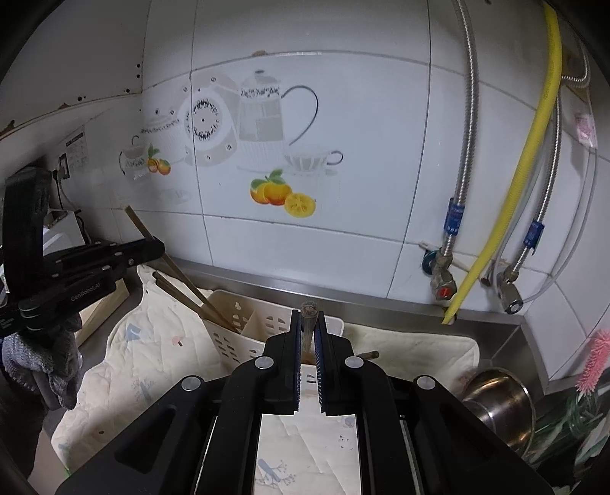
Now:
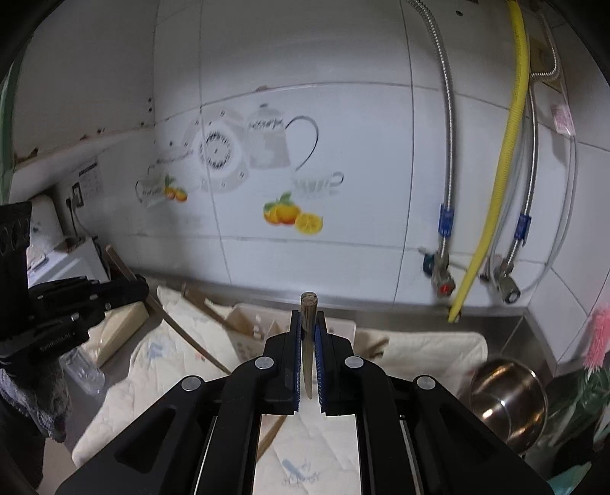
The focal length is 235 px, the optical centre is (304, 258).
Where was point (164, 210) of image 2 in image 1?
[147, 183]
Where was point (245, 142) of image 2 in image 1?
[236, 111]
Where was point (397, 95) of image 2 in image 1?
[412, 73]
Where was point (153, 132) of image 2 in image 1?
[140, 99]
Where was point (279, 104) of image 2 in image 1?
[276, 71]
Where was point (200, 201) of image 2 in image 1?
[183, 174]
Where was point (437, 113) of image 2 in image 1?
[455, 98]
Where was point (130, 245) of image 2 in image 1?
[112, 220]
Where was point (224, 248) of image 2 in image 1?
[206, 227]
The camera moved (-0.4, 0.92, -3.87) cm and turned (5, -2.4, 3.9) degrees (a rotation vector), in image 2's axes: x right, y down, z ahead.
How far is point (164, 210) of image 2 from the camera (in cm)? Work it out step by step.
Match in image 1: (147, 183)
Lens distortion: too large to triangulate
Depth by eye ~ 43.6 cm
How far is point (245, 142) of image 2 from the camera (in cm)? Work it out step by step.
Match in image 1: (236, 111)
Lens distortion: too large to triangulate
Depth by eye ~ 32.8 cm
